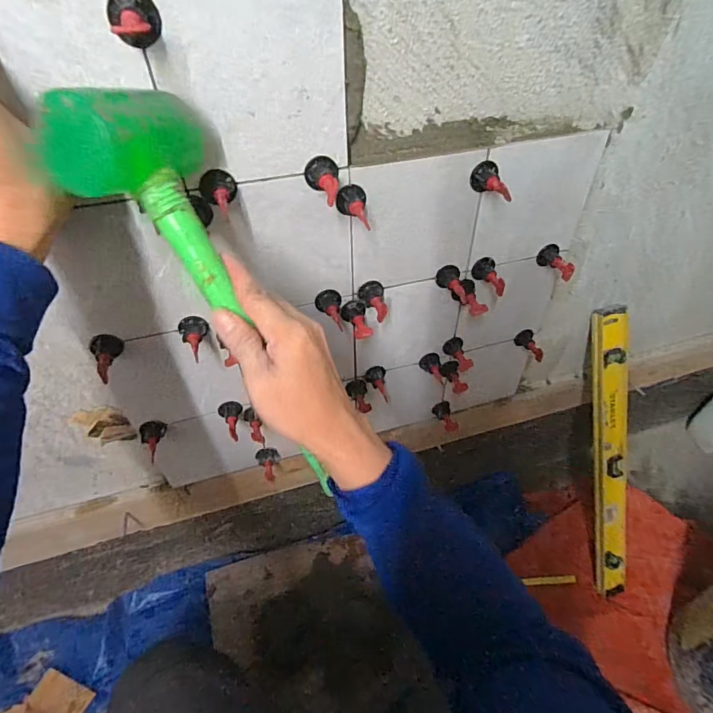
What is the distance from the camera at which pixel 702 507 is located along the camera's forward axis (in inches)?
42.31

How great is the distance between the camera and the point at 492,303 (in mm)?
603

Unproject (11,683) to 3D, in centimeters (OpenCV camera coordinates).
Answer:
(-64.6, 61.2, 81.5)

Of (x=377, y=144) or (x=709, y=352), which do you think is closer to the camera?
(x=377, y=144)

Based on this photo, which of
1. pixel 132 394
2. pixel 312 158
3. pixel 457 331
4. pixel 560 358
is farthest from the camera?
pixel 560 358

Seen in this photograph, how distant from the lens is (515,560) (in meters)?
0.957

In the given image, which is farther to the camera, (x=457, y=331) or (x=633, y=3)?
(x=457, y=331)

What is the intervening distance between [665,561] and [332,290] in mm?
988

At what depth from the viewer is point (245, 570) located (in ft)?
3.065

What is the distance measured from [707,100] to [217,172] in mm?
571

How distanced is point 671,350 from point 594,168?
551 millimetres

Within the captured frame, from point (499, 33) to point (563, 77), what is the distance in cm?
9.2

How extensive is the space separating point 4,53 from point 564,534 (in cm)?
115.2

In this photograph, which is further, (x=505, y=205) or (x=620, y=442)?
(x=620, y=442)

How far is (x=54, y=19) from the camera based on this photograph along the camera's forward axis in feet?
0.944

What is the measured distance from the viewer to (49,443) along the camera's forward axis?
0.562 m

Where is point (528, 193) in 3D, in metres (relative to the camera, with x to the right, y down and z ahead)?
(0.199, -0.188, 0.502)

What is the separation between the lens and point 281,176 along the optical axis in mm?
404

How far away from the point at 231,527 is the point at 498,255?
2.339 ft

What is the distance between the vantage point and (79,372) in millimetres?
511

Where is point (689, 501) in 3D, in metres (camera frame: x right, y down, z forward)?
(0.833, 0.363, 1.087)

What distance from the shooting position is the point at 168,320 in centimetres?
46.9

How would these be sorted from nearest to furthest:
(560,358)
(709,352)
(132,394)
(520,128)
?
(520,128), (132,394), (560,358), (709,352)
